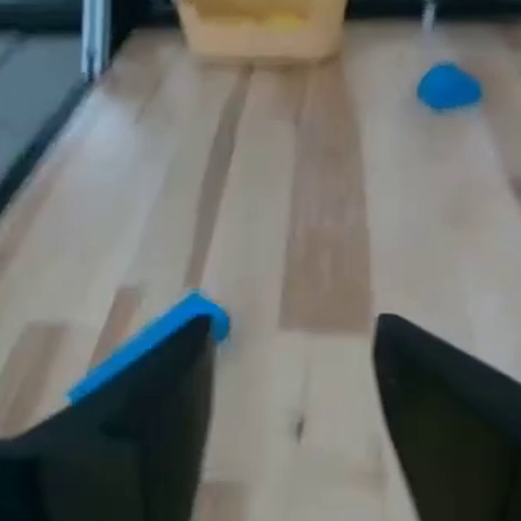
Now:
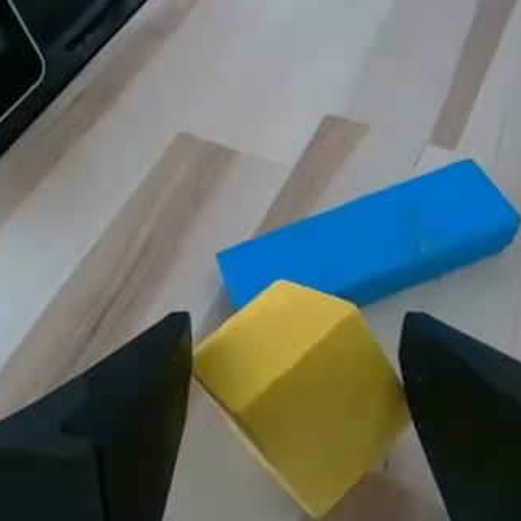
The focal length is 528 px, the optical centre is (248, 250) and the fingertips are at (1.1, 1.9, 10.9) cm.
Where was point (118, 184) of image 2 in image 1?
out of view
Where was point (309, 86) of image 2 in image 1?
[105, 271]
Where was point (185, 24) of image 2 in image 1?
[23, 246]
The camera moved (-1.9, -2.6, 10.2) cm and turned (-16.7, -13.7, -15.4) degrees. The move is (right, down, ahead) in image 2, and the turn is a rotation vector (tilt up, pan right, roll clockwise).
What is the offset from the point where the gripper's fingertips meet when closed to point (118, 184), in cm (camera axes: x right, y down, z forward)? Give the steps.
Match in image 1: out of view, so can't triangulate
Estimated depth: about 16.7 cm
Right of the camera = (x - centre x) * depth / focal length = (118 - 248) * 16.7 / 528 = -4.1 cm
Down from the camera = (y - centre y) * depth / focal length = (184 - 250) * 16.7 / 528 = -2.1 cm
Offset = (right, down, depth) - fingertips = (-4.1, -2.1, 16.7) - (1.1, 1.9, 10.9) = (-5.2, -4.0, 5.8) cm
Would the fingertips close on that exact spot? no
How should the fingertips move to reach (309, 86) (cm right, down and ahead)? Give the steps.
Match in image 1: (105, 271)
Lens distortion: small
Corrected for the turn = (105, 271) rotated by (16.7, 13.7, 15.4) degrees = (251, 95)
Disparity in x = 251 - 309 = -58 px
Pixels from centre = 251 - 248 = 3 px
Depth = (focal length * move right - pixels from centre * move ahead) / disparity = (528 * (-1.9) - 3 * 10.2) / (-58) = (-1003.2 - 30.6) / (-58) = -1033.8 / (-58) = 17.8 cm
Right of the camera = (x - centre x) * depth / focal length = (309 - 248) * 17.8 / 528 = 2.1 cm
Down from the camera = (y - centre y) * depth / focal length = (86 - 250) * 17.8 / 528 = -5.5 cm
Offset = (right, down, depth) - fingertips = (2.1, -5.5, 17.8) - (1.1, 1.9, 10.9) = (1.0, -7.4, 6.9) cm
Would the fingertips close on that exact spot? no
